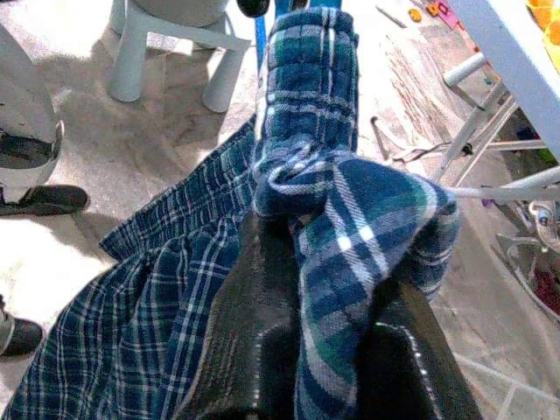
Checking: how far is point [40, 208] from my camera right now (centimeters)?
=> about 73.7 cm
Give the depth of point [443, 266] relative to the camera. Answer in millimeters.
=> about 70 mm
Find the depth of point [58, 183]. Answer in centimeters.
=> about 79.3 cm
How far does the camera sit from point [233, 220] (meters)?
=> about 0.123 m
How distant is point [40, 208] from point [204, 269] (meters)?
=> about 0.785 m
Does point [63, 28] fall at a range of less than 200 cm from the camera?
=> yes
